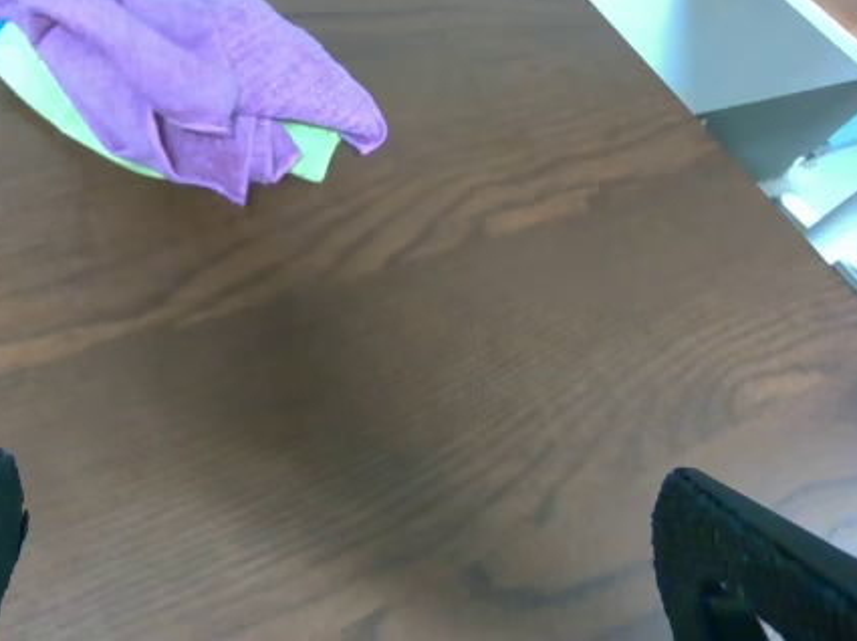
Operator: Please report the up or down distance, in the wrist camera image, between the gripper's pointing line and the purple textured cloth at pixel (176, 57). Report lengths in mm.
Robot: Up: 30 mm.
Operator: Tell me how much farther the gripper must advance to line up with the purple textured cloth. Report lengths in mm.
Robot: Approximately 314 mm.
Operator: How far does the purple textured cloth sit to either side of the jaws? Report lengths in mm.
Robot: Left: 92 mm.
